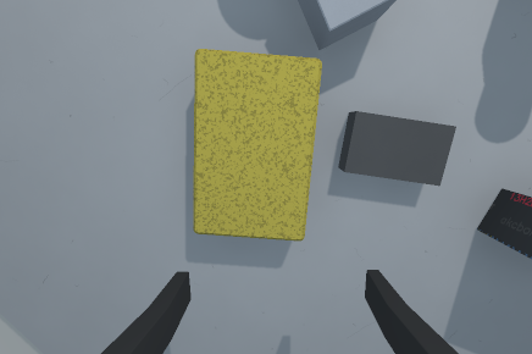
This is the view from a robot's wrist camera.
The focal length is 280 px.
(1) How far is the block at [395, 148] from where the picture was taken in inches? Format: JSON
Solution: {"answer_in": 7.3}
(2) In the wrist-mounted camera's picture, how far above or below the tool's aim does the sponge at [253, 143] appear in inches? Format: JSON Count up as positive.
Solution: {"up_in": 2.3}
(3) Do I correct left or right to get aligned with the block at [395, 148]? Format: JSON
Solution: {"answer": "right"}
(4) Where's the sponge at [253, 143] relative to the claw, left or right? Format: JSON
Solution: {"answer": "left"}
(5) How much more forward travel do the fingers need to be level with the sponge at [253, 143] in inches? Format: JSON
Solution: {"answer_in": 2.2}
